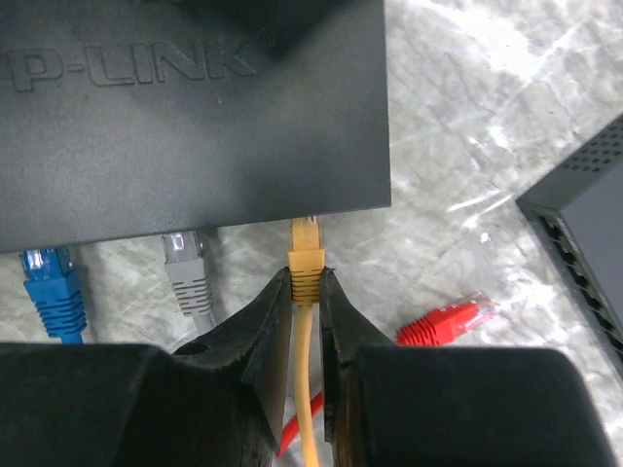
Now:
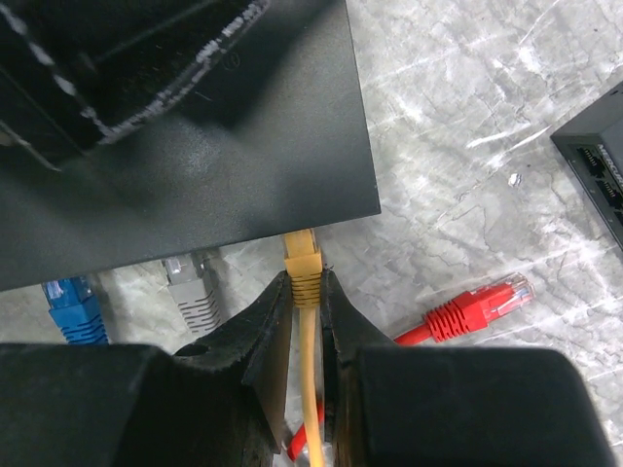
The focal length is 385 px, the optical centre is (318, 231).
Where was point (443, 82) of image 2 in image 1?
[427, 156]
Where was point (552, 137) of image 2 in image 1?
[517, 201]
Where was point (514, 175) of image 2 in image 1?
[486, 234]
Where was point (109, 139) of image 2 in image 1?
moved
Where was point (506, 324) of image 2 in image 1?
hidden
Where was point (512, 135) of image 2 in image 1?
[484, 201]
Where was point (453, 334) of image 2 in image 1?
hidden
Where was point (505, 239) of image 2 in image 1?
[478, 289]
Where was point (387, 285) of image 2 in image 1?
hidden
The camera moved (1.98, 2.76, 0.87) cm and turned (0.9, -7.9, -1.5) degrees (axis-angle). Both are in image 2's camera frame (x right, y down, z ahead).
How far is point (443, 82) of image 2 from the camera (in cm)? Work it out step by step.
In image 1: (427, 156)
Lens distortion: small
Without the rotation = (427, 156) rotated by (-0.9, 7.9, 1.5) degrees = (489, 162)
Parallax in y = 162 − 82 = 80 px
Pixels from centre = 162 − 231 = -69 px
Depth = (focal length × move down − pixels from centre × move ahead) / parallax = (385 × 2.76 − (-69) × 0.87) / 80 = (1062.6 − (-60.03)) / 80 = 1122.63 / 80 = 14.0 cm
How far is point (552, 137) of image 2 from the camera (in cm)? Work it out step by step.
In image 1: (517, 201)
Lens distortion: small
Without the rotation = (517, 201) rotated by (-0.9, 7.9, 1.5) degrees = (590, 211)
Parallax in y = 211 − 137 = 74 px
Pixels from centre = 211 − 231 = -20 px
Depth = (focal length × move down − pixels from centre × move ahead) / parallax = (385 × 2.76 − (-20) × 0.87) / 74 = (1062.6 − (-17.4)) / 74 = 1080 / 74 = 14.6 cm
